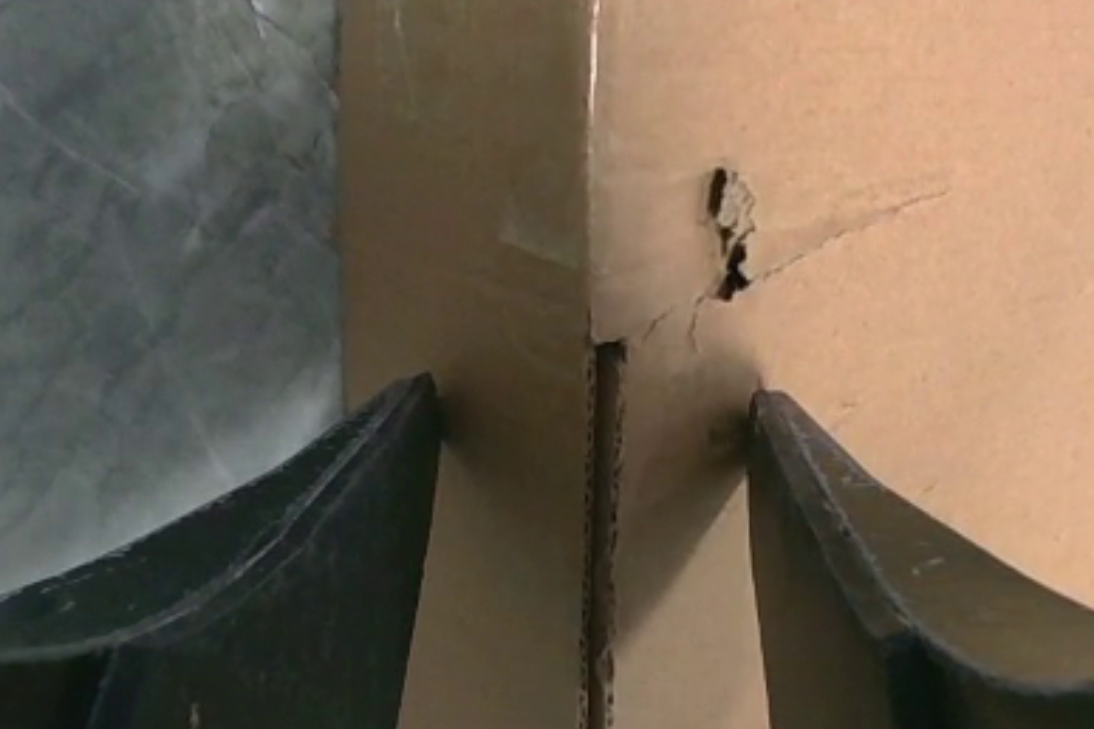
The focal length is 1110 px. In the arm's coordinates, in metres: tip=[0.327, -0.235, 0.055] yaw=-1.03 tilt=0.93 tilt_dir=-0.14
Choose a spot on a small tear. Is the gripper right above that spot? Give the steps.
Small tear: pixel (727, 224)
Spot straight below the gripper: (588, 412)
Offset right in the picture: about 0.008 m
Offset up in the picture: about 0.028 m
Picture right, in the arm's axes = (cos(yaw), sin(yaw)) = (cos(-1.03), sin(-1.03)) = (0.515, -0.857)
Picture up, in the arm's axes = (-sin(yaw), cos(yaw)) = (0.857, 0.515)
Move = offset right * picture right + offset up * picture up = 0.008 * (0.515, -0.857) + 0.028 * (0.857, 0.515) = (0.028, 0.008) m
Goal = tip + move = (0.327, -0.235) + (0.028, 0.008) = (0.355, -0.227) m
Distance to move = sqrt(0.028^2 + 0.008^2) = 0.029 m
Lined up (within 0.02 m)? 0.029 >= 0.02, so no
